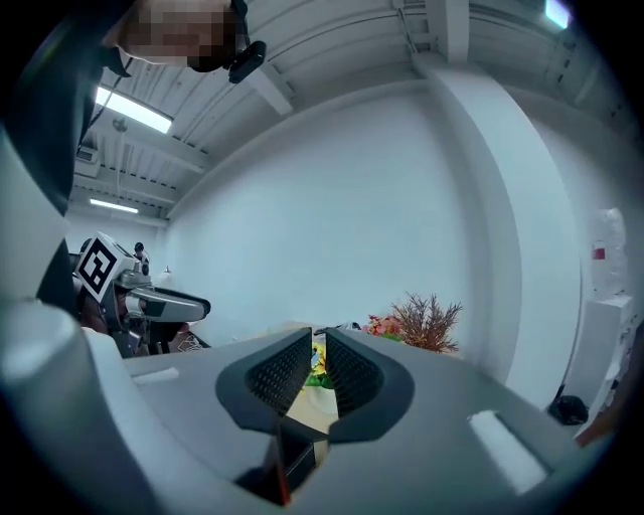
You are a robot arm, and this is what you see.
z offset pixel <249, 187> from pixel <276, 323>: 0.233 m
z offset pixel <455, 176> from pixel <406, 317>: 0.240 m
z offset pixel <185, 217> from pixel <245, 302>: 0.736 m
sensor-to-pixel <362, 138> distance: 0.970 m
